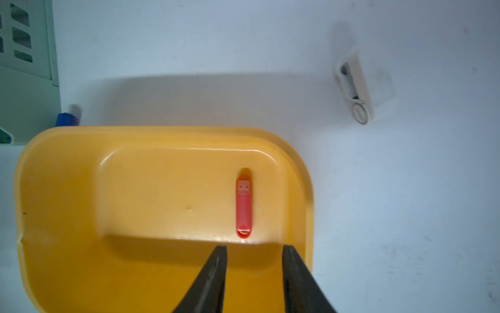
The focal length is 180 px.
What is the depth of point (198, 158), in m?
0.192
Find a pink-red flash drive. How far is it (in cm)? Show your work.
Location: (244, 206)
Opposite edges: (244, 168), (244, 238)
Span in pixels = 238 − 168 = 70 px
True span ≈ 7.1 cm
Depth = focal length × true span / span in pixels = 180 × 7.1 / 70 = 18.3 cm
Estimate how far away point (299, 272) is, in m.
0.072
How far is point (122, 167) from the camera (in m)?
0.201
